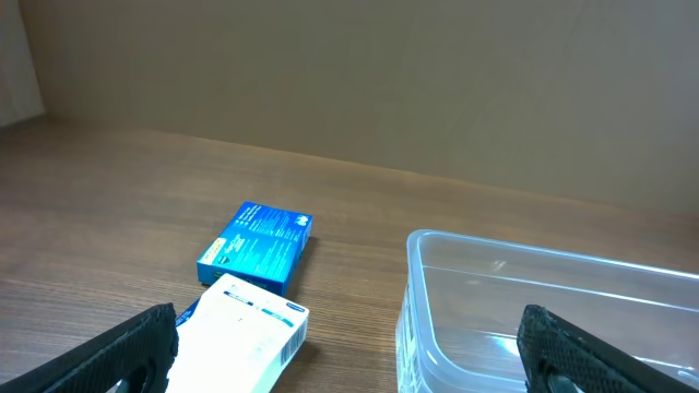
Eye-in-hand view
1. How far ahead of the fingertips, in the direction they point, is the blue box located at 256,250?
21.5 cm
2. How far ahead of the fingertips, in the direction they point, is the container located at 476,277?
16.7 cm
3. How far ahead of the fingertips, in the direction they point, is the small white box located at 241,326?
11.0 cm
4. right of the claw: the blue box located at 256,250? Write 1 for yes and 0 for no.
0
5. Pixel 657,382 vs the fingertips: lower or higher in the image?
lower
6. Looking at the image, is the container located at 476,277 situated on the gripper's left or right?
right
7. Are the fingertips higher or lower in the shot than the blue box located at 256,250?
lower
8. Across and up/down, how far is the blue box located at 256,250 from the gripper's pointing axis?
left 9.2 cm, down 12.5 cm
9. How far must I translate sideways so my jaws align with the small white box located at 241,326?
left 7.6 cm
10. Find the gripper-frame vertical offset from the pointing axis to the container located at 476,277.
down 11.9 cm
